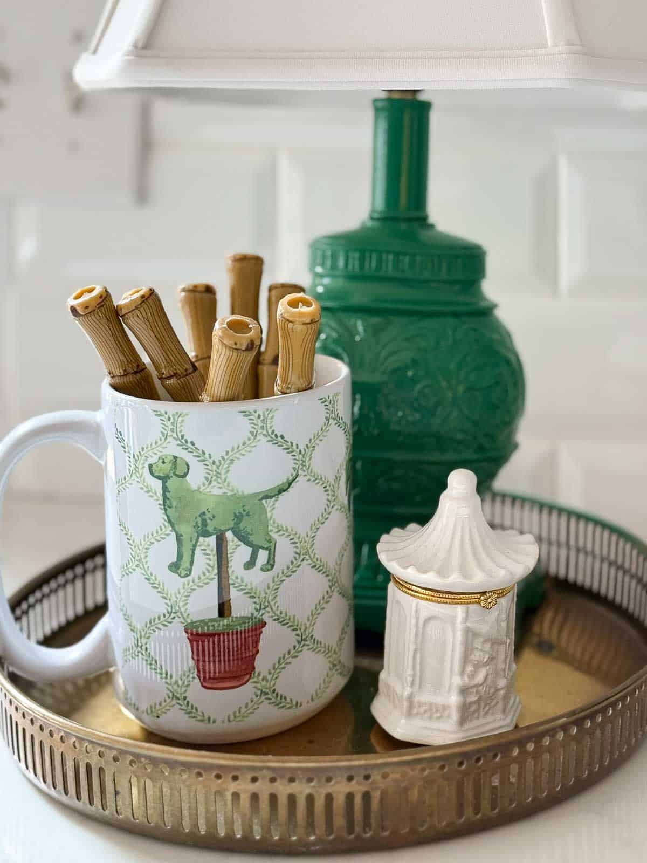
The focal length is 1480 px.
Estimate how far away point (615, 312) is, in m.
0.808
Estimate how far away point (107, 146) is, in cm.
79.8
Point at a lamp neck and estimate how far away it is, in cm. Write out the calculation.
Location: (400, 158)
Opposite edges: (399, 218), (402, 90)
Size in pixels = sqrt((402 - 399)^2 + (218 - 90)^2) = 128 px
Physical size: about 5.3 cm
Distance = focal length * physical size / size in pixels = 1480 * 5.3 / 128 = 61.3 cm
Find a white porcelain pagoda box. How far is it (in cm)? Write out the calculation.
Location: (451, 622)
Opposite edges: (438, 741), (467, 472)
Size in pixels = sqrt((467 - 438)^2 + (741 - 472)^2) = 271 px
Physical size: about 9.5 cm
Distance = focal length * physical size / size in pixels = 1480 * 9.5 / 271 = 51.9 cm
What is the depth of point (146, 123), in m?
0.801
